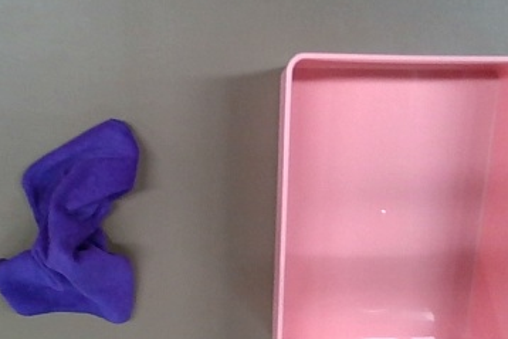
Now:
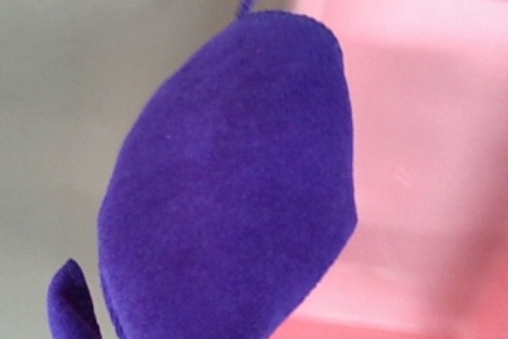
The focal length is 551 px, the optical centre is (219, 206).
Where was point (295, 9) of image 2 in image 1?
[283, 114]
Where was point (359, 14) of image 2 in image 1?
[326, 111]
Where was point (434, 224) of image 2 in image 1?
[418, 251]
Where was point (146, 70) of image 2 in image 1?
[189, 170]
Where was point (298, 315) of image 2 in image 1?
out of view
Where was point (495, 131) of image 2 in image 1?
[442, 174]
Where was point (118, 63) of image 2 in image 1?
[170, 168]
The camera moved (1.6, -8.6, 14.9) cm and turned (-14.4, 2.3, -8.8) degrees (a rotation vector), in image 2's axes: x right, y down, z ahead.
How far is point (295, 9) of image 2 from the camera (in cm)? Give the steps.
Same point in image 1: (283, 114)
Lens distortion: small
With the camera's turn undone = (283, 114) rotated by (14.4, -2.3, 8.8) degrees = (290, -26)
Shift in y = -26 − 9 = -35 px
Pixels from centre = -26 − 206 = -232 px
Depth = (focal length × move down − pixels from centre × move ahead) / shift = (551 × (-8.6) − (-232) × 14.9) / (-35) = (-4738.6 − (-3456.8)) / (-35) = -1281.8 / (-35) = 36.6 cm
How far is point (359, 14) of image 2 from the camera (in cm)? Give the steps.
Same point in image 1: (326, 111)
Lens distortion: small
With the camera's turn undone = (326, 111) rotated by (14.4, -2.3, 8.8) degrees = (336, -22)
Shift in y = -22 − 14 = -36 px
Pixels from centre = -22 − 206 = -228 px
Depth = (focal length × move down − pixels from centre × move ahead) / shift = (551 × (-8.6) − (-228) × 14.9) / (-36) = (-4738.6 − (-3397.2)) / (-36) = -1341.4 / (-36) = 37.3 cm
